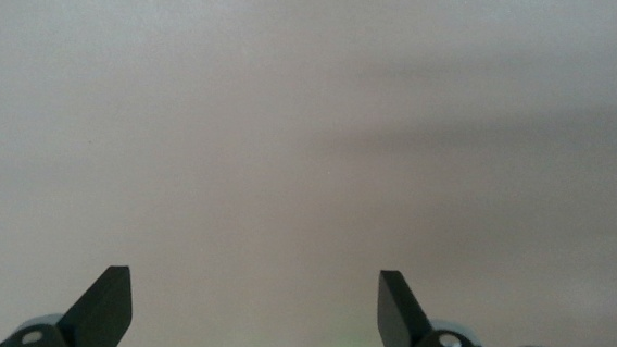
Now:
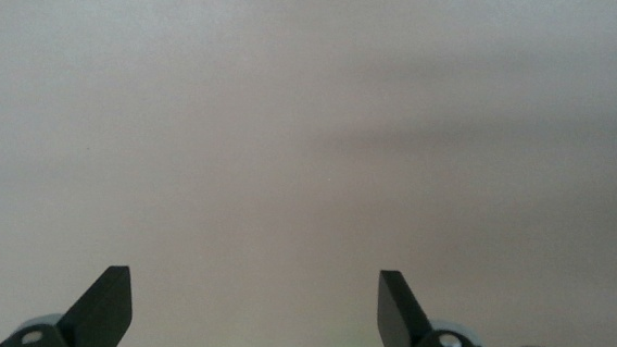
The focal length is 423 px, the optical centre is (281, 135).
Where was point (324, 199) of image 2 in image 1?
[324, 192]
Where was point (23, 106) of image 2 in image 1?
[25, 99]
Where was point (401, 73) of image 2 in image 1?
[400, 67]
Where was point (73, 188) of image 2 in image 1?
[74, 182]
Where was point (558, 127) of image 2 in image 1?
[557, 121]
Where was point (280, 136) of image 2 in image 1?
[281, 129]
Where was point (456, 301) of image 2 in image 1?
[455, 295]
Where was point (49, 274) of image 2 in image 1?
[50, 268]
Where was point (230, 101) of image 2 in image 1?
[231, 95]
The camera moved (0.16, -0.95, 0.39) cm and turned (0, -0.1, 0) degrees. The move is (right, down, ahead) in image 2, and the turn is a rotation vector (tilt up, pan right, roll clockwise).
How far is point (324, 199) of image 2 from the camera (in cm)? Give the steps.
Same point in image 1: (324, 192)
Lens distortion: small
Without the rotation = (324, 192) rotated by (0, 0.1, 0) degrees = (325, 192)
Disparity in y = 192 - 199 = -7 px, too small to triangulate
Estimated depth: about 61.9 cm
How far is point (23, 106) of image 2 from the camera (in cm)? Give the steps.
Same point in image 1: (25, 99)
Lens distortion: small
Without the rotation = (25, 99) rotated by (0, 0.1, 0) degrees = (26, 99)
Disparity in y = 99 - 106 = -7 px, too small to triangulate
Estimated depth: about 59.6 cm
